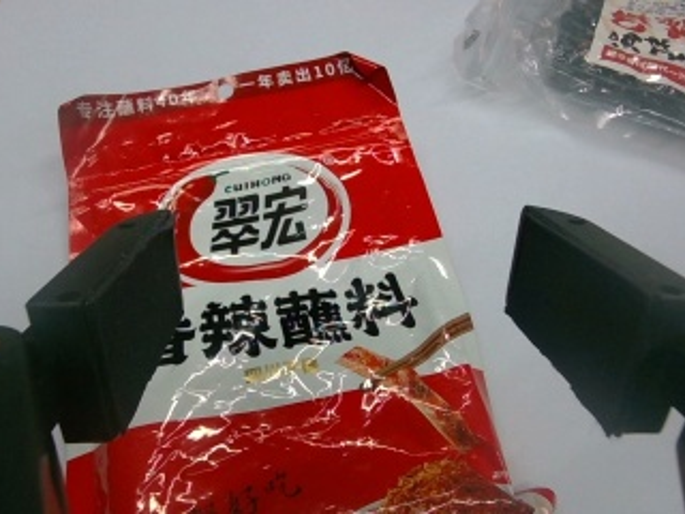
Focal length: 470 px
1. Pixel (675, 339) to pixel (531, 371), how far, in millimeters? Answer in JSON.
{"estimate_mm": 113}
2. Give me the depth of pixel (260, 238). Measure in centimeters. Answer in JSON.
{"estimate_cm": 20}
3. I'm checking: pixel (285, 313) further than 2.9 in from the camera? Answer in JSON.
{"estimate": true}
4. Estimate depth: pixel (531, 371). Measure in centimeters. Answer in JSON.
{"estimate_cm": 18}
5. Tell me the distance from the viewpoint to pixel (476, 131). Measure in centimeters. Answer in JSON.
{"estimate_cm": 26}
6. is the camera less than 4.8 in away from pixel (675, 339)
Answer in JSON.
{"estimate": true}
